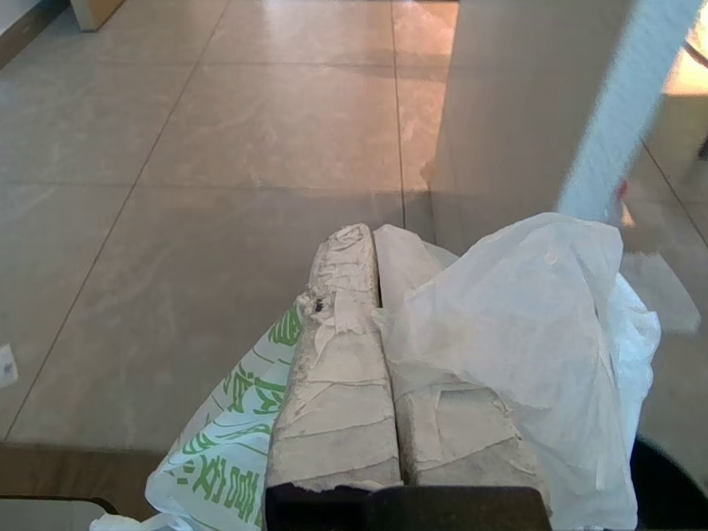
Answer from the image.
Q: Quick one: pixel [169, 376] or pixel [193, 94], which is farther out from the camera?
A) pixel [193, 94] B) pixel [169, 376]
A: A) pixel [193, 94]
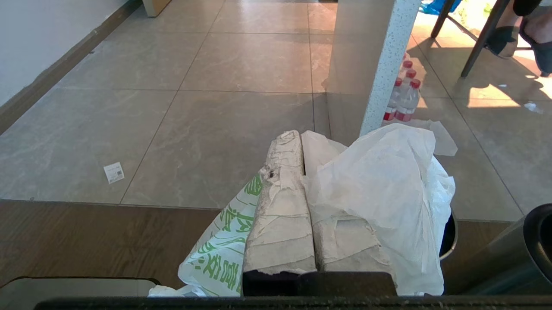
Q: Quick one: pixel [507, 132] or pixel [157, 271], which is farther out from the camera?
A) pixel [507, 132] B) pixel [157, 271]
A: A) pixel [507, 132]
